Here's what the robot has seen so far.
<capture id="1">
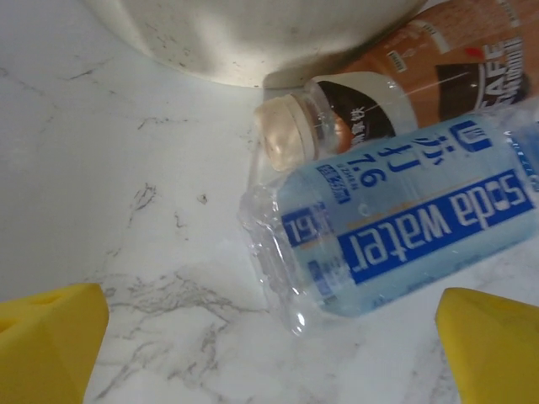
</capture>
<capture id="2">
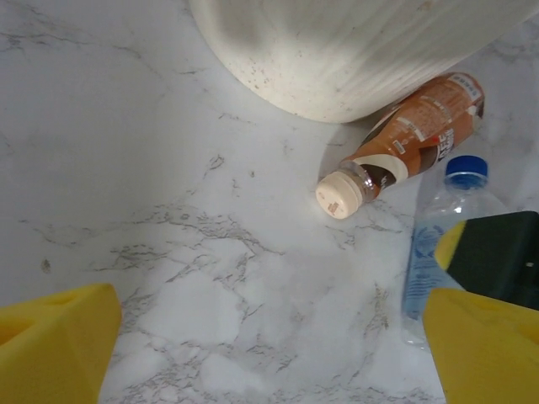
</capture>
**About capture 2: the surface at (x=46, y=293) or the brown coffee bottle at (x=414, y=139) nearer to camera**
the surface at (x=46, y=293)

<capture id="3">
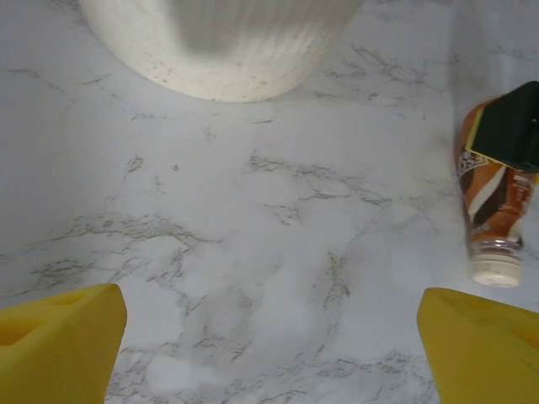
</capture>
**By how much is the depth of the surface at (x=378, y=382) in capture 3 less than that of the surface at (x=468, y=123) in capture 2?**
0.036 m

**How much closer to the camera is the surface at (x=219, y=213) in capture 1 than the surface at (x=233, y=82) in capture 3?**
0.080 m

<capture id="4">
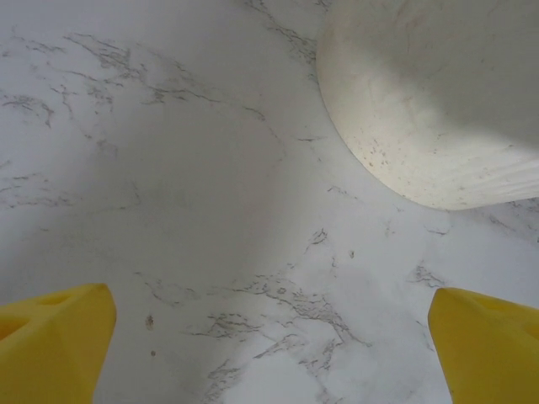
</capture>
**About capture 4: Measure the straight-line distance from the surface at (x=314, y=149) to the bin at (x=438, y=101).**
0.090 m

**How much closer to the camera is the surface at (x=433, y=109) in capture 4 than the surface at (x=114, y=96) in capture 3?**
0.062 m

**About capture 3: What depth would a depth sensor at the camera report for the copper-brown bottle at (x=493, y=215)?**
0.262 m

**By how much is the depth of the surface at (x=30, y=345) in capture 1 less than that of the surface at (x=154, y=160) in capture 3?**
0.161 m

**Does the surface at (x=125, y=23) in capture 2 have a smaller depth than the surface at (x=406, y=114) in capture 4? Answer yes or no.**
no

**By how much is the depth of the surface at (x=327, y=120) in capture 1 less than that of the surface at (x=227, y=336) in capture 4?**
0.048 m

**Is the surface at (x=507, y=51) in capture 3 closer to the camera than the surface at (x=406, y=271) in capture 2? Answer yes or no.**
no

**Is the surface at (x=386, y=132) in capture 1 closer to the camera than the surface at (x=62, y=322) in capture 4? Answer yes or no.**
no

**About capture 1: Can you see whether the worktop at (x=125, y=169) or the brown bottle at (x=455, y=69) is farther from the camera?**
the worktop

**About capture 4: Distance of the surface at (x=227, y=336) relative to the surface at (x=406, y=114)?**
0.165 m

